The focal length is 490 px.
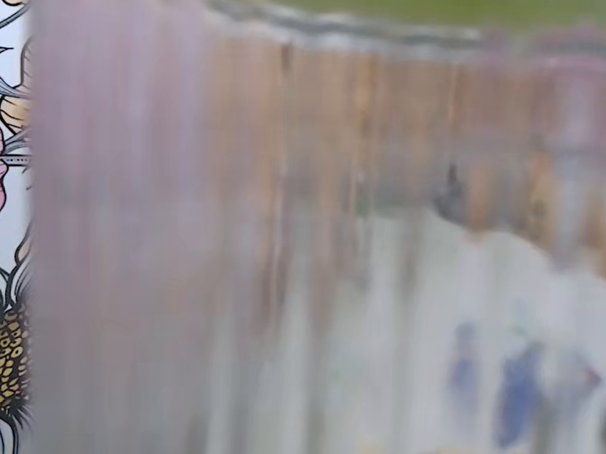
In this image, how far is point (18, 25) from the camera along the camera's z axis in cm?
44.2

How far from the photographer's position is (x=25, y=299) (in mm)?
498

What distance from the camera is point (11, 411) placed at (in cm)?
51.4

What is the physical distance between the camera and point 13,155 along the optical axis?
1.520 ft

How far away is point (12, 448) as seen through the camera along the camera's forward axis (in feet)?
1.714
